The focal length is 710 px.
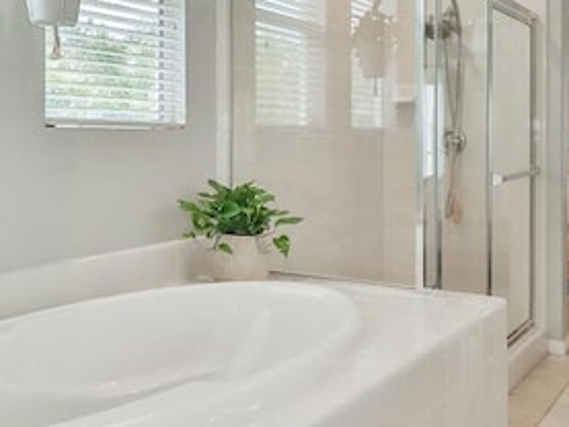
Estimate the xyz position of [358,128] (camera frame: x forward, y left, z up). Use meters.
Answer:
(3.17, -0.33, 0.38)

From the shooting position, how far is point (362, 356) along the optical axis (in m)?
1.79

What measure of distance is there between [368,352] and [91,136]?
119 centimetres

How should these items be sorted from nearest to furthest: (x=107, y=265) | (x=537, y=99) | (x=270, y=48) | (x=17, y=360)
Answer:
(x=17, y=360), (x=107, y=265), (x=270, y=48), (x=537, y=99)

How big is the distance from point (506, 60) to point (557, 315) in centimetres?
135

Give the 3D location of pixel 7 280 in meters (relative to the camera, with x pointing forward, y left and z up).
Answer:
(2.14, 0.82, -0.19)

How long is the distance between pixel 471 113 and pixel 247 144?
3.26 ft

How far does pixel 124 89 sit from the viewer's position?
2506 millimetres

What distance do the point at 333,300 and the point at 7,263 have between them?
995 mm

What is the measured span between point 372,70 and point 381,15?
0.90 feet

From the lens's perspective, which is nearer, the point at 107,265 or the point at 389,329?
the point at 389,329

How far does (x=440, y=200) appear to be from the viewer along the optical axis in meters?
2.83

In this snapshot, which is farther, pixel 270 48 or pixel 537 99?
pixel 537 99

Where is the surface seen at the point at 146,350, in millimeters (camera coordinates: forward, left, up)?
(2308, 435, -429)

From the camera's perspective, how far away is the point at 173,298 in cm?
237

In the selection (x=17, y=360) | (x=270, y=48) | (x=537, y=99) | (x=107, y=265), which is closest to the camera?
(x=17, y=360)

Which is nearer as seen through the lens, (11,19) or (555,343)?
(11,19)

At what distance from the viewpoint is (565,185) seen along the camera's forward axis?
3.68 metres

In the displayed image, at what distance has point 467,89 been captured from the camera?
120 inches

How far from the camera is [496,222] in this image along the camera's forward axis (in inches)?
133

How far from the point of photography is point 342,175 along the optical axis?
3.23 m

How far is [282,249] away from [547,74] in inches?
71.6

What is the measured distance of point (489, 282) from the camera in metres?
3.39
